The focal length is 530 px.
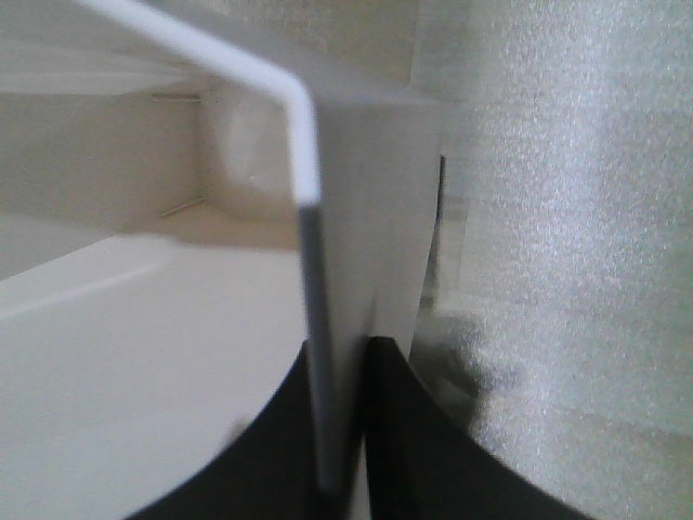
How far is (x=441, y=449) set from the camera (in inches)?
2.93

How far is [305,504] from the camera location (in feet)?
0.201

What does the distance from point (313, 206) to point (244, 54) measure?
2.3 cm

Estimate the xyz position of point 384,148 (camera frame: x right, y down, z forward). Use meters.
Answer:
(0.008, -0.020, 0.114)

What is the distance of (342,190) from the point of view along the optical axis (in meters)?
0.083

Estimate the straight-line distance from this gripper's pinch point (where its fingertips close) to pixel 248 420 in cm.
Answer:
19.0

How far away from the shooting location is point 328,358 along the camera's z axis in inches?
3.93

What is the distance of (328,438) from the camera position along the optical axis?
77 millimetres

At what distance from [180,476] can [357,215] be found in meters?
0.208

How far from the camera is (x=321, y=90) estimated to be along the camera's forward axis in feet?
0.241

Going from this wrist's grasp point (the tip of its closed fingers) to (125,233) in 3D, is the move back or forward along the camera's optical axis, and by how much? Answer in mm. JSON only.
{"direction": "forward", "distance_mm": 345}

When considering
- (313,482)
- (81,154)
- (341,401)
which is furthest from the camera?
(81,154)

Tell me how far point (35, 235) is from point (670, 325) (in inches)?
25.86

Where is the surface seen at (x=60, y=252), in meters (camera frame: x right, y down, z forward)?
(-0.220, 0.009, 0.410)

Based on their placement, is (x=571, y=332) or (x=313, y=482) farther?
(x=571, y=332)

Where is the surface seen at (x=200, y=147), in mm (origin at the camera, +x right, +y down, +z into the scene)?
(-172, -108, 622)

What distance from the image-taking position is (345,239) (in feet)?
0.287

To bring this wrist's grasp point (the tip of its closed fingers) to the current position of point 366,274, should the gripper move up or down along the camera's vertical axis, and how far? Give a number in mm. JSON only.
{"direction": "up", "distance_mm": 23}

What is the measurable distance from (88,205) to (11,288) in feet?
0.267

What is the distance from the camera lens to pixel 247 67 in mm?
71

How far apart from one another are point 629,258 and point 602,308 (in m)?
0.067

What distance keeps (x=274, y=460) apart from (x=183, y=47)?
0.191ft

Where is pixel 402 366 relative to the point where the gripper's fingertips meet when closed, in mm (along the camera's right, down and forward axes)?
(10, -6, -19)

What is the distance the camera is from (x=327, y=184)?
75 millimetres

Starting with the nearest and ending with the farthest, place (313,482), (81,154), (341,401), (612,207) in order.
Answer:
(313,482)
(341,401)
(81,154)
(612,207)

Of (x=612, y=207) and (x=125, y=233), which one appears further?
(x=612, y=207)

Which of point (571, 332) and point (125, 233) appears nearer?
point (125, 233)
